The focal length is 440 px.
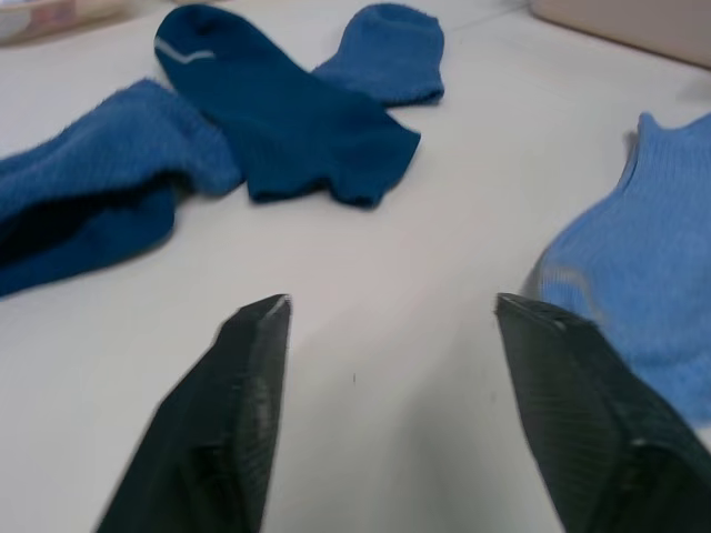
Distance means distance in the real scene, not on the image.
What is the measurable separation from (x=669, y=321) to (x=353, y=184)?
0.431 ft

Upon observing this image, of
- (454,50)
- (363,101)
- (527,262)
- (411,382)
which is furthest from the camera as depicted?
(454,50)

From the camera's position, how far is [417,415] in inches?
4.98

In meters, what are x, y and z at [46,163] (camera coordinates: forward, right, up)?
(0.158, -0.113, 0.037)

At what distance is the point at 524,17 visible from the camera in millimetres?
406

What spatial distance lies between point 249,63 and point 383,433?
25.4 cm

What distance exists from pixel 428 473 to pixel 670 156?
0.21 meters

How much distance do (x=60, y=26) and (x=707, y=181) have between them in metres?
0.42

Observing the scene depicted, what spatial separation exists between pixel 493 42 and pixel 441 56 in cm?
6.4

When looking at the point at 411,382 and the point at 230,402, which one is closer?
the point at 230,402

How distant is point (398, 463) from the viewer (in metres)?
0.12

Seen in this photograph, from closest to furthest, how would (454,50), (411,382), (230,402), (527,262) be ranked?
(230,402) < (411,382) < (527,262) < (454,50)

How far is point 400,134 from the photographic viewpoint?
225 millimetres

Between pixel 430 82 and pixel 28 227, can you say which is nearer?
pixel 28 227

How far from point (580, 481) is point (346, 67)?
0.27 meters

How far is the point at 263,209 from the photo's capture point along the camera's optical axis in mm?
195

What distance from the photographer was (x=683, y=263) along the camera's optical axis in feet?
0.52

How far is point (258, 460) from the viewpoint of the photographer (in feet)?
0.22

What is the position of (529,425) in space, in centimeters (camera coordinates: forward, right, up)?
(8.2, 3.3, -3.0)

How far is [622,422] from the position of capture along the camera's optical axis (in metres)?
0.06

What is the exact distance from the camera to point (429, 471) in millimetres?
114

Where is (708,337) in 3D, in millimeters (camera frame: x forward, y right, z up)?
(132, 109, -22)

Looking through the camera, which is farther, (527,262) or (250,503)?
(527,262)
